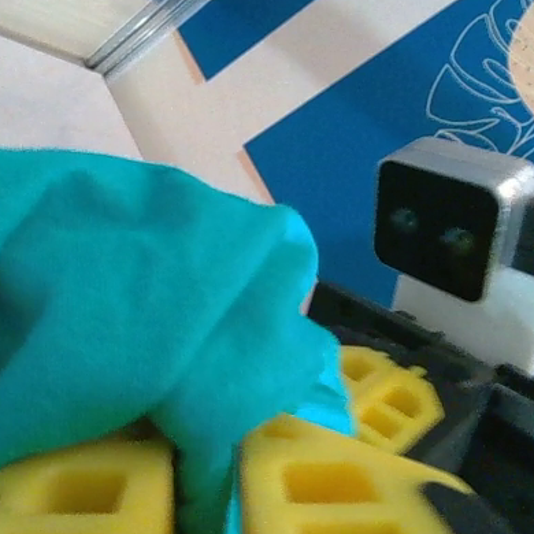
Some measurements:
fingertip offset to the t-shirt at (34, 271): 2.3 cm left, 3.6 cm up, 0.7 cm back
